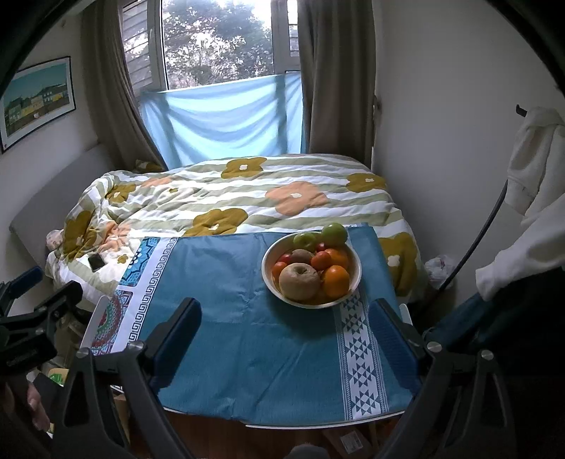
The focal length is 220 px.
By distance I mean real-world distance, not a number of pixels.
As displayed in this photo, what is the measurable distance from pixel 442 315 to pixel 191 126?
2.02 m

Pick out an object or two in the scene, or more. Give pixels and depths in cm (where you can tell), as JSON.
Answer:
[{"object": "blue cloth", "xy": [247, 353], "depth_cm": 32.6}, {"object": "kiwi", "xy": [300, 255], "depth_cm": 41.6}, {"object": "bed", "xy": [219, 197], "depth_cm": 105.3}, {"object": "phone", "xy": [96, 262]}, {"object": "white bowl", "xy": [349, 289], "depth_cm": 38.5}, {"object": "brownish apple", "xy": [299, 280], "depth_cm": 35.5}]

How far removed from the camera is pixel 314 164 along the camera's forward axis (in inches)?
48.67

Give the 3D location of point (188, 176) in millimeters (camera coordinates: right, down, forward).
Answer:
(-594, -404, 1237)

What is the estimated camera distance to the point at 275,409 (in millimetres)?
253

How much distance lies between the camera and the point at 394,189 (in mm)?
1187

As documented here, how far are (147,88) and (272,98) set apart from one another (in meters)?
1.03

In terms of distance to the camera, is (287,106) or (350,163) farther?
(287,106)

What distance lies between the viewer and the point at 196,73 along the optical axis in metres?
1.17

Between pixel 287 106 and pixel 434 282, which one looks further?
pixel 287 106

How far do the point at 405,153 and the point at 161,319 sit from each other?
1285mm

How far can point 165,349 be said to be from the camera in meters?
0.07

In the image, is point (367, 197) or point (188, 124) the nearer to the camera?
point (367, 197)

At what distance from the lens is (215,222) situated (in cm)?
90.8

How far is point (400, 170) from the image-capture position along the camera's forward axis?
3.556ft

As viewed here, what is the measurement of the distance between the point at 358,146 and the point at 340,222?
906mm

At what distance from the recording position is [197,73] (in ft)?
3.82

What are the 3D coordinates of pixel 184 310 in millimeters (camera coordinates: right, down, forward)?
(-48, 35, 95)
